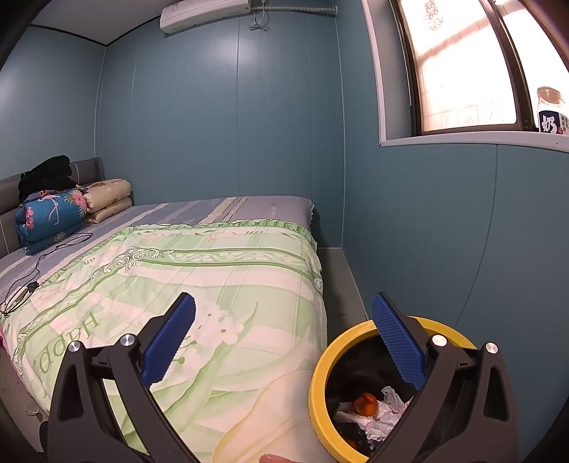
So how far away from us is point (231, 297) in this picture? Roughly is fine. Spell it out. Seventeen inches
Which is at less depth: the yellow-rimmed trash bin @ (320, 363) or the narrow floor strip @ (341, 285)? The yellow-rimmed trash bin
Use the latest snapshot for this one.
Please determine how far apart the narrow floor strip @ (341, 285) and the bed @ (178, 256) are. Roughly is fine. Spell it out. Forty-one inches
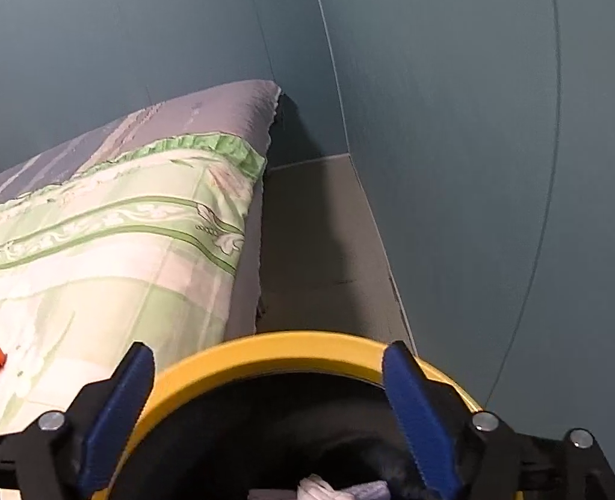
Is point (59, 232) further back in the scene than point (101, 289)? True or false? True
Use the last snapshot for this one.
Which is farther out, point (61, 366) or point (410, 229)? Point (410, 229)
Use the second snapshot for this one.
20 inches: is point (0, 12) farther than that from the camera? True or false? True
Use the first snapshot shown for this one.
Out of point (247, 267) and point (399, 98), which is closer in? Point (247, 267)
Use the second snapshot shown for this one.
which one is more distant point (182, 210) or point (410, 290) Point (410, 290)
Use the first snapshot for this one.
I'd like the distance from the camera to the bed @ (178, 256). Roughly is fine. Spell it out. Twenty-six inches
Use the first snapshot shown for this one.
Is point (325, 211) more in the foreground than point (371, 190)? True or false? False
